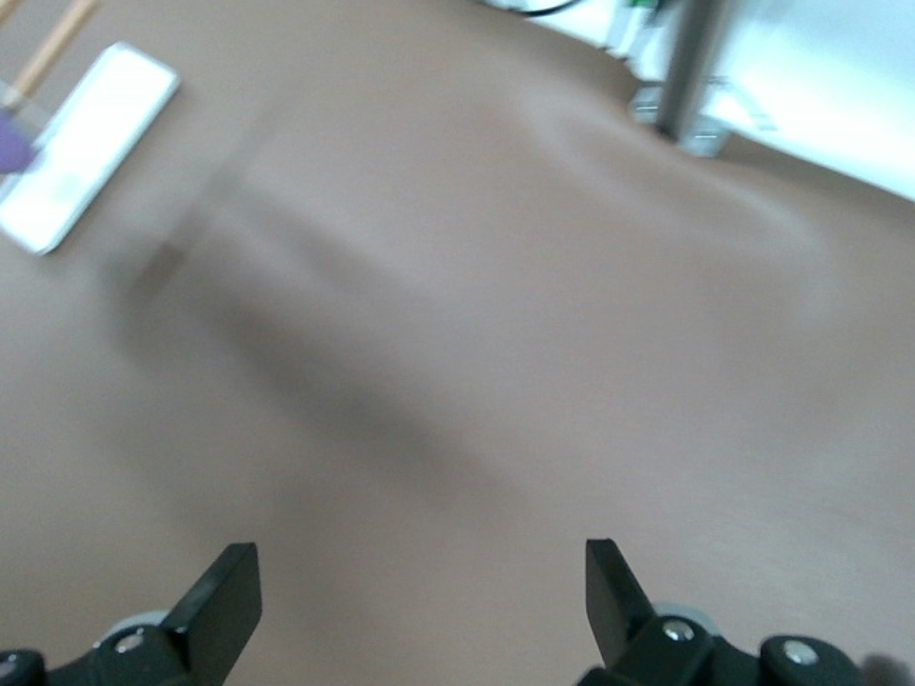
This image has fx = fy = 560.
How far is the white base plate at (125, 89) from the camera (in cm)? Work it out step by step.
Real size ~ 25.4 cm
Opposite edges: (11, 238), (149, 57)
Size in the image = sqrt((149 - 11)**2 + (238 - 57)**2) = 228 px
Distance from the camera = focal length * real size / size in the image = 560 * 25.4 / 228 = 62.4 cm
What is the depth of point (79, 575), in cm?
49.9
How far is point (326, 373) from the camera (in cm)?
50.0
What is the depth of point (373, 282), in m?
0.512
